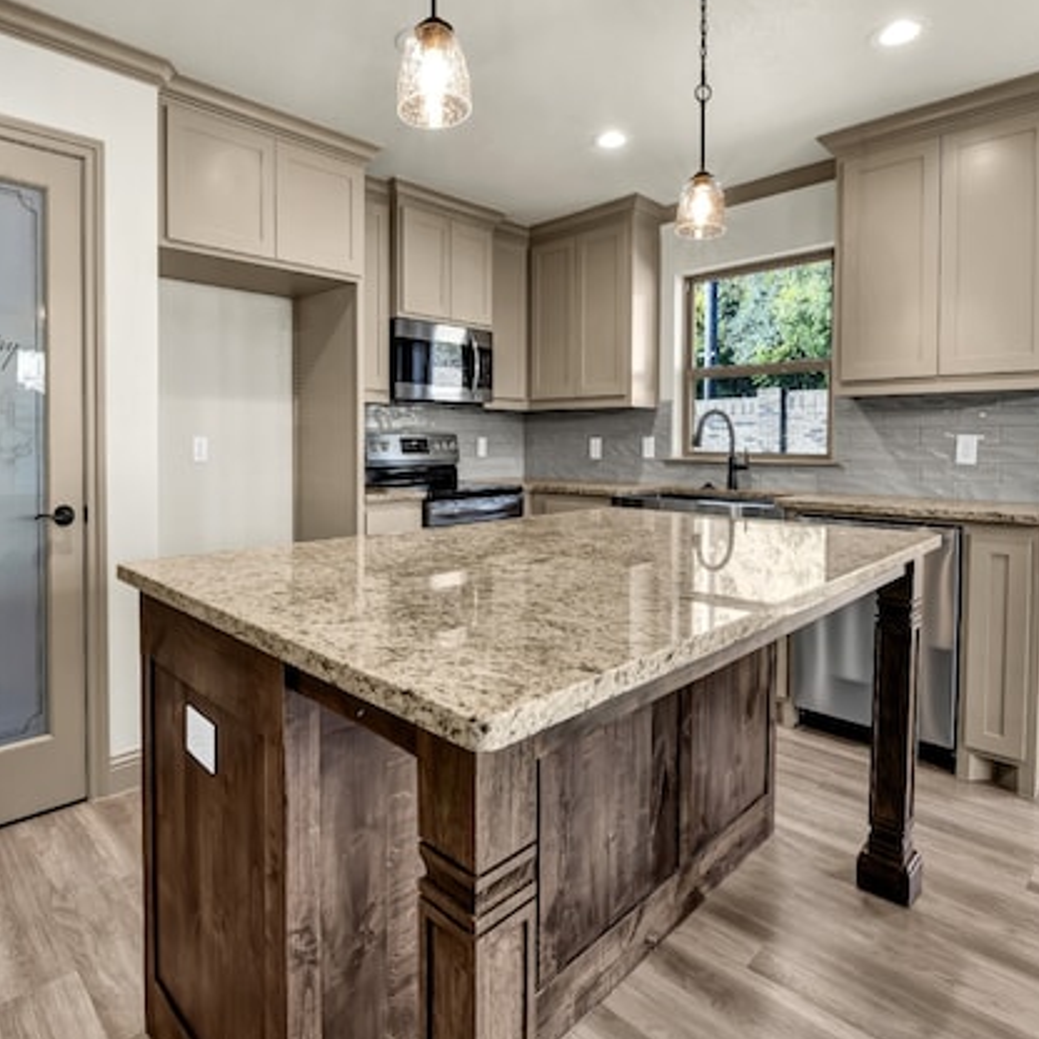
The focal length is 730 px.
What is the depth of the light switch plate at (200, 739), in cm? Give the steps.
Endpoints: (188, 704), (213, 775)
Real size ≈ 12.3 cm
Apparent size = √((213 − 188)² + (775 − 704)²) = 75 px
Distance = focal length × real size / apparent size = 730 × 12.3 / 75 = 119.7 cm
